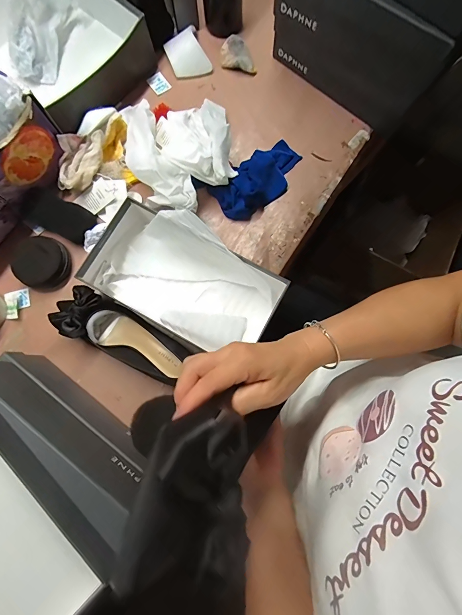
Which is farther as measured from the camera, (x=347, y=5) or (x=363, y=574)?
(x=347, y=5)

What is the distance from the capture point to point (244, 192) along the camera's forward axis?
1.830 ft

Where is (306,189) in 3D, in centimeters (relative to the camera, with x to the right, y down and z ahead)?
(14.2, -22.2, 59.8)

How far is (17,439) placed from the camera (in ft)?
1.14

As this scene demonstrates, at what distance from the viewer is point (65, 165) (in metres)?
0.57

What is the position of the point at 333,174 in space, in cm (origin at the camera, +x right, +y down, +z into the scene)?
(19.5, -25.2, 59.9)

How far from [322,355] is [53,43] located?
0.79 metres

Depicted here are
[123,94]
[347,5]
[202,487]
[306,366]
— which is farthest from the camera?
[123,94]

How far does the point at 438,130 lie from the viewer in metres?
0.84

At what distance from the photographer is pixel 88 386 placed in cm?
55.2

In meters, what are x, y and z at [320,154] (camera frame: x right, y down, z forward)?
(0.171, -0.295, 0.610)

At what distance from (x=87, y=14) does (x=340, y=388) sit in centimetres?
89.3

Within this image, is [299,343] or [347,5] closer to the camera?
[299,343]

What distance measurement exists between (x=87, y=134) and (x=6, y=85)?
14.3 centimetres

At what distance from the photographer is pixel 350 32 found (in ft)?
1.66

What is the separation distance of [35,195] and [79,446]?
18.02 inches

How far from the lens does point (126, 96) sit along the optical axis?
680mm

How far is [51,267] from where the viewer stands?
0.56 meters

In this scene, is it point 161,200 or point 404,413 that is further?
point 161,200

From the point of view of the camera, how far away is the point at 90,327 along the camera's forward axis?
20.54 inches

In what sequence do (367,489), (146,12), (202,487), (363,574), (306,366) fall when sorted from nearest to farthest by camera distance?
(202,487) → (363,574) → (367,489) → (306,366) → (146,12)

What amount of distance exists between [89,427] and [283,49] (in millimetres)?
744

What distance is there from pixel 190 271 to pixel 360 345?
0.32 meters
